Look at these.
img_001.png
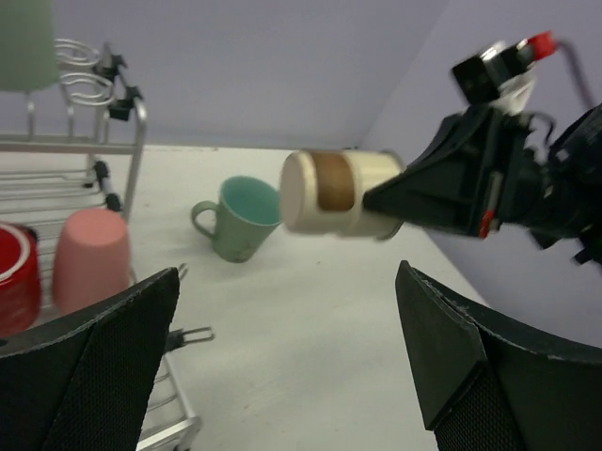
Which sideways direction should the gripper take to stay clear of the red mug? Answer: Right
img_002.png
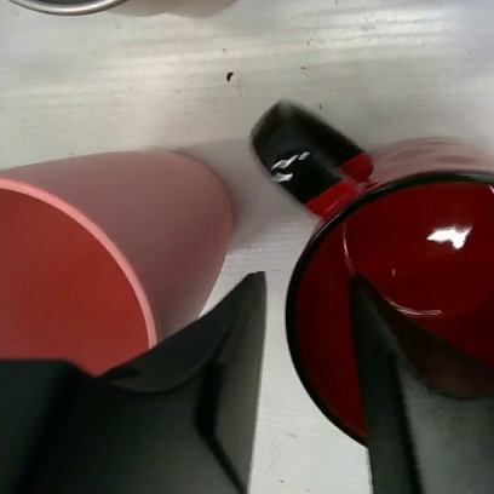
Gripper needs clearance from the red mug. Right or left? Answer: Left
